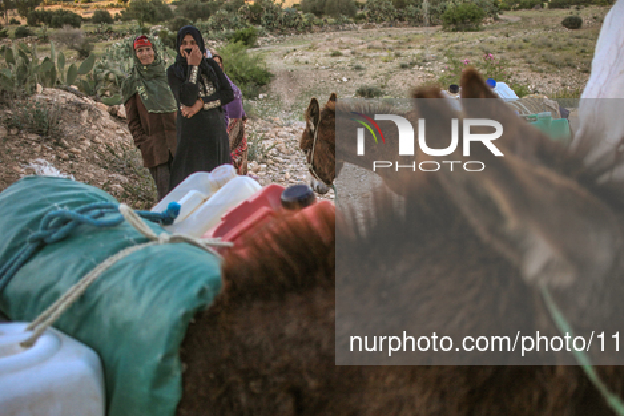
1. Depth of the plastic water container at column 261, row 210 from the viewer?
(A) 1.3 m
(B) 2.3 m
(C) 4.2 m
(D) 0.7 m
A
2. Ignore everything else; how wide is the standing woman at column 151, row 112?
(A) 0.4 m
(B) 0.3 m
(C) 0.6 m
A
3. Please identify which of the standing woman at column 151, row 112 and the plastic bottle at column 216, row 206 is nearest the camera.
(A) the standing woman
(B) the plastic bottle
B
